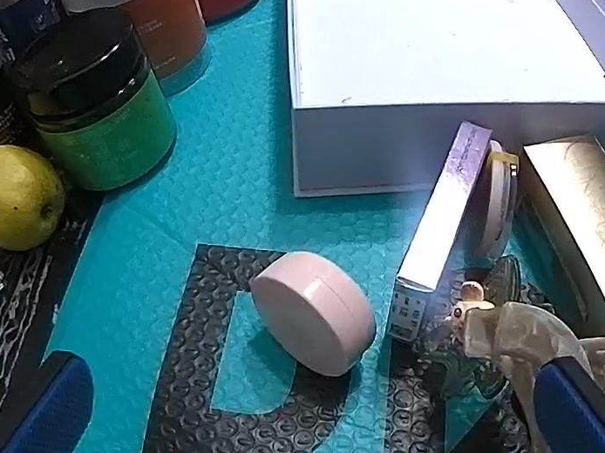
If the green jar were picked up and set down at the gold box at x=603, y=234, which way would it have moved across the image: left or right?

Right.

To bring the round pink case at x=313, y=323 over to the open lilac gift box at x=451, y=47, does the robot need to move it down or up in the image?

Up.

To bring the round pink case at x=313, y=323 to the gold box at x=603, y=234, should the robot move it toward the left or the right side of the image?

Right.

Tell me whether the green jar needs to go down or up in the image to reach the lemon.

Down.

